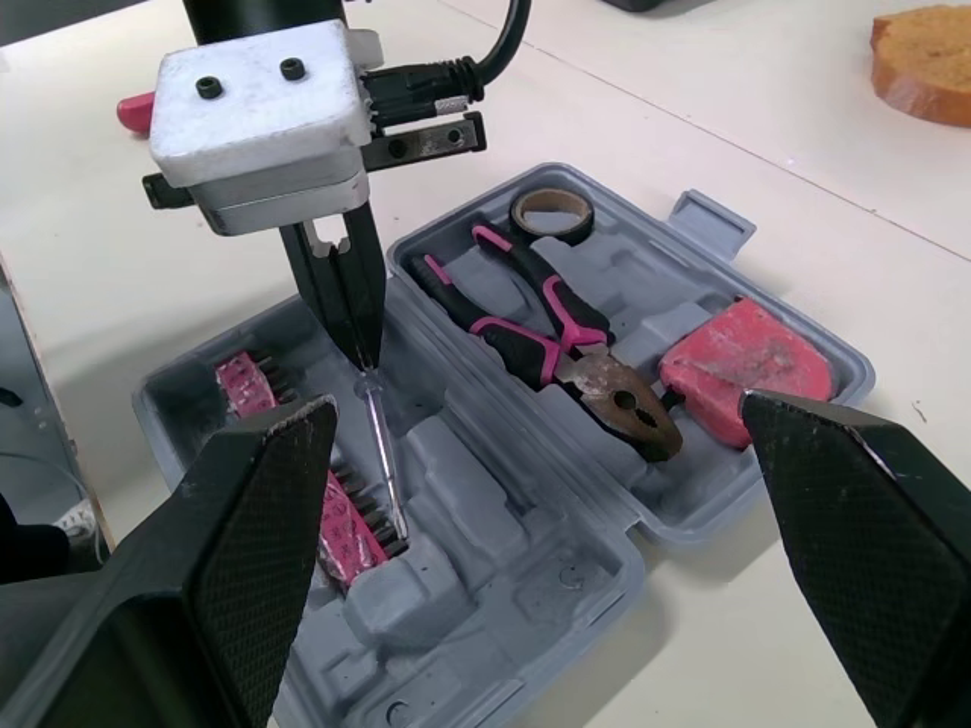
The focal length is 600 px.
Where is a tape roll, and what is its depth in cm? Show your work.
Location: (574, 208)
Opposite edges: (510, 212), (593, 219)
Apparent size = sqrt((593 - 510)^2 + (219 - 212)^2) = 83 px
Real size: about 4.3 cm
Depth = focal length * real size / apparent size = 600 * 4.3 / 83 = 31.1 cm
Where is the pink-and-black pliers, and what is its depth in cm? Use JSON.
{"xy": [578, 363], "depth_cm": 24.9}
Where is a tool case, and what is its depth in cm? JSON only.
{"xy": [521, 567], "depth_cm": 20.5}
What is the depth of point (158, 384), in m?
0.261
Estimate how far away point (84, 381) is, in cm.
29.2
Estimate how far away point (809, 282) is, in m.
0.279
